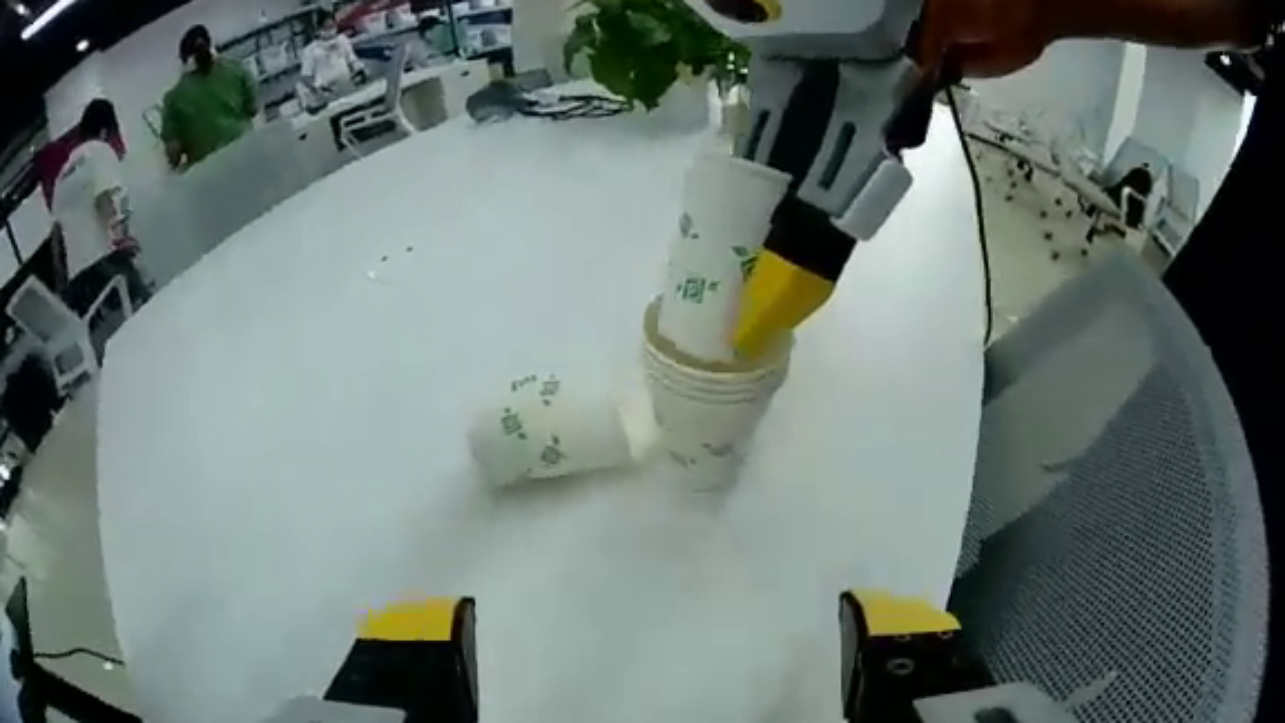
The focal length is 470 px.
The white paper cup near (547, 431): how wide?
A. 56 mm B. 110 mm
A.
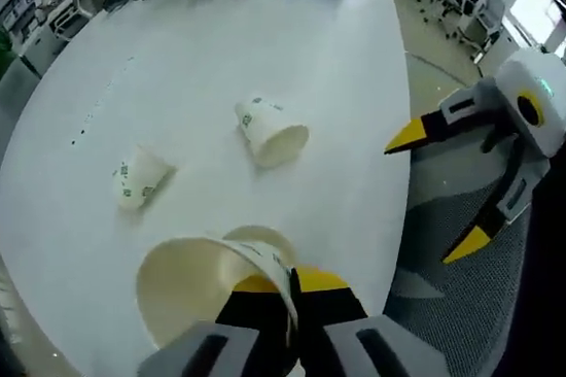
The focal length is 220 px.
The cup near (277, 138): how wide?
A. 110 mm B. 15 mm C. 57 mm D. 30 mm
C.
